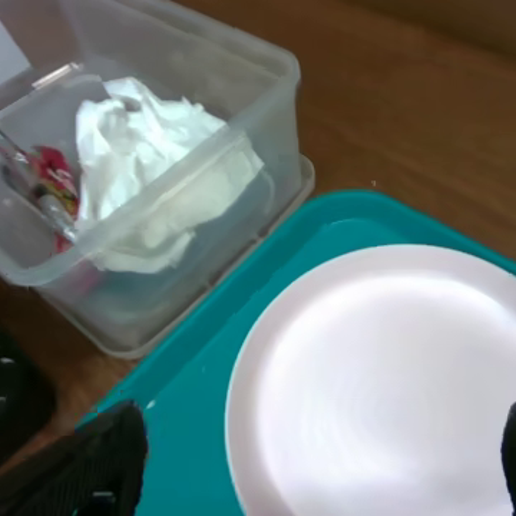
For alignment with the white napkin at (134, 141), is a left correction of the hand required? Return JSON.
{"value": true}
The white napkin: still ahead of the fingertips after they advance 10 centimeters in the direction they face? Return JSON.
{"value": true}
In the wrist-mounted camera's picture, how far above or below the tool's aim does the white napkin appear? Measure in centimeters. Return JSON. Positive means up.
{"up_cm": 0.9}
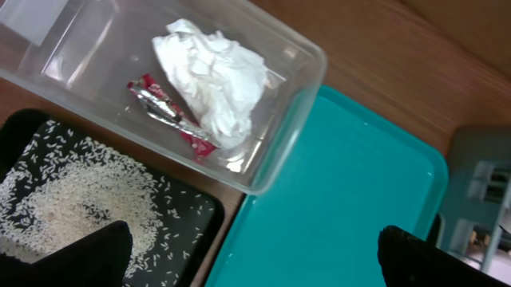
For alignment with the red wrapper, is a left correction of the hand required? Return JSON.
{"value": true}
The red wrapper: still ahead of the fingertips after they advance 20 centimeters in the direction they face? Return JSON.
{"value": true}
